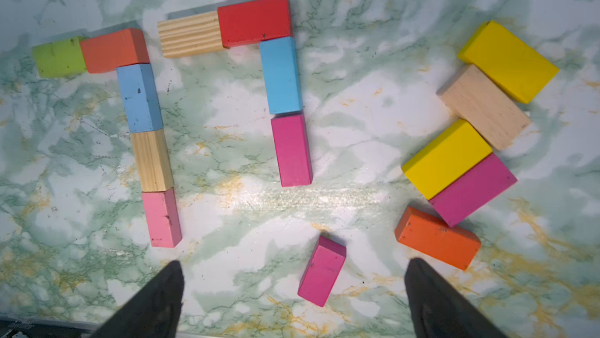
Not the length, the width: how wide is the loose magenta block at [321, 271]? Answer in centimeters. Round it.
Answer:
3
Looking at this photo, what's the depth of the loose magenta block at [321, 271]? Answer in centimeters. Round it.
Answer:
24
